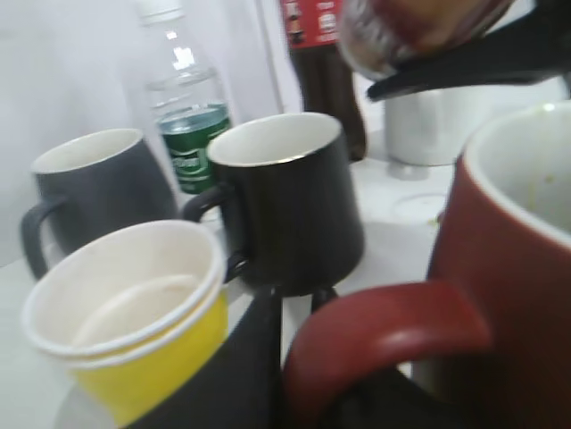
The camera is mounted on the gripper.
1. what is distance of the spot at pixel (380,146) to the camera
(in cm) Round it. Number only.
44
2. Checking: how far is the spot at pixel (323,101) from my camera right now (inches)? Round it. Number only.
15
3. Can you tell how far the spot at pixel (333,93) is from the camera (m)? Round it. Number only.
0.37
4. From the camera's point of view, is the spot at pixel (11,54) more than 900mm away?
No.
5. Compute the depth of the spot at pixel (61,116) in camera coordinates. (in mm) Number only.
393
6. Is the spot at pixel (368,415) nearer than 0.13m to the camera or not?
Yes.
